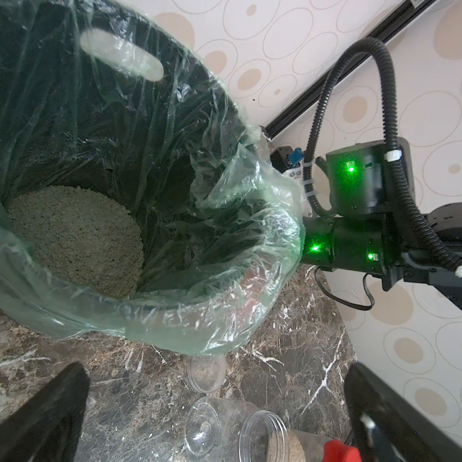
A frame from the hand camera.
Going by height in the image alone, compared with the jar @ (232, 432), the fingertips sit higher.
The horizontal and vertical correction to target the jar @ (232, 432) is 0.026 m to the right and 0.338 m down.
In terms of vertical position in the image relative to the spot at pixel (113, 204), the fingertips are further down.
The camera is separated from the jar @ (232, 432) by 0.387 m.
